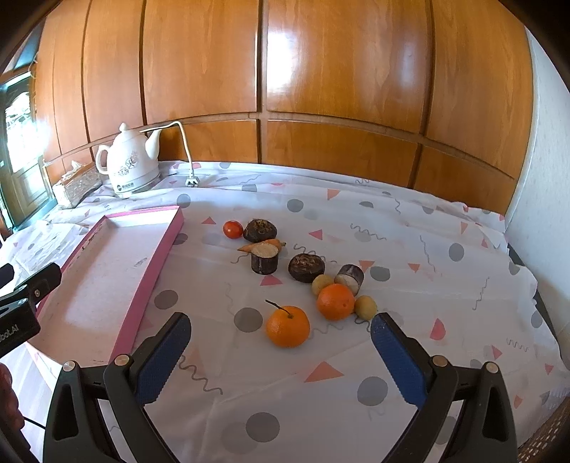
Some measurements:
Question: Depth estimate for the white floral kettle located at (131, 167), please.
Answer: around 43.1 cm

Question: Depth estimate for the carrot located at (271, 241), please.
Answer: around 30.4 cm

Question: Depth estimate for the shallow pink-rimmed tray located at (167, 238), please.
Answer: around 29.5 cm

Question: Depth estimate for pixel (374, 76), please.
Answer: around 33.4 cm

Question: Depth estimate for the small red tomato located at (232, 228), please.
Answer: around 32.6 cm

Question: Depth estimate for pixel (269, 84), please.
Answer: around 40.0 cm

